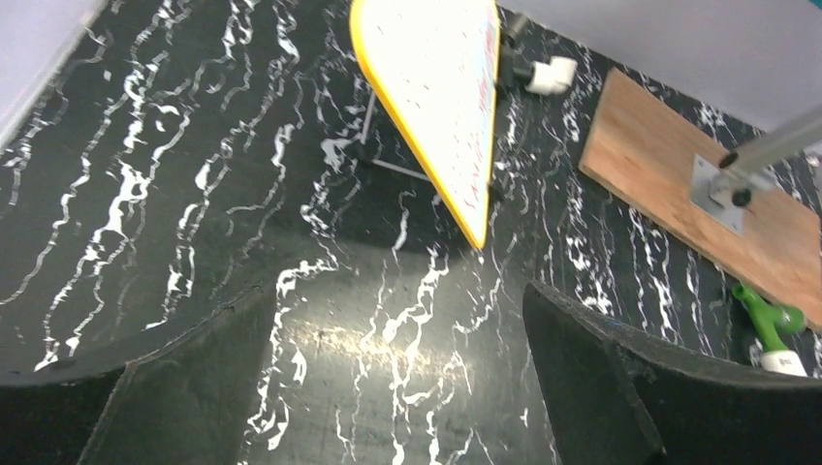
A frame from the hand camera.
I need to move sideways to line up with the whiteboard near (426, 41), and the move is 2.0 centimetres to the right.
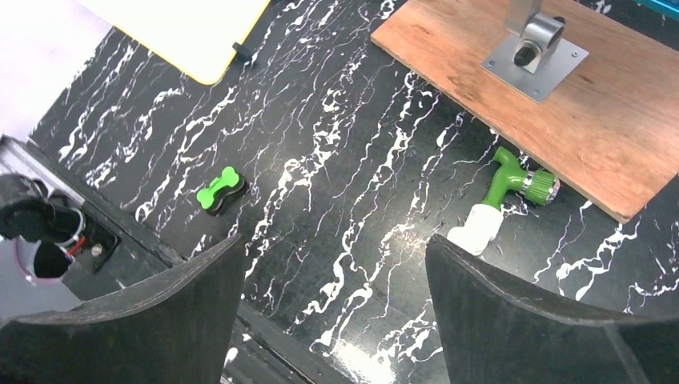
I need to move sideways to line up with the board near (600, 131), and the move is 33.7 centimetres to the right.
